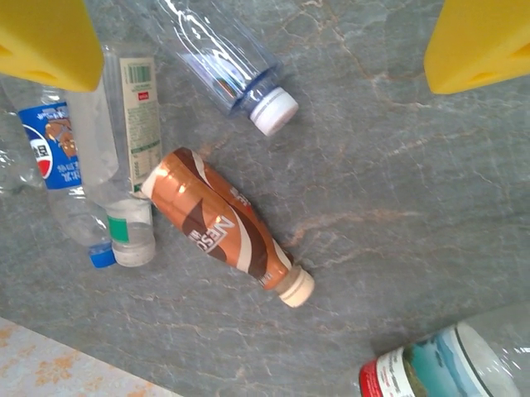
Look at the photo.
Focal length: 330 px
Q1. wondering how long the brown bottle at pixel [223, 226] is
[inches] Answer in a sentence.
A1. I make the brown bottle at pixel [223, 226] about 6.4 inches.

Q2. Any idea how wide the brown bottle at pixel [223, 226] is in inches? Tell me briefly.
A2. 2.0 inches, roughly.

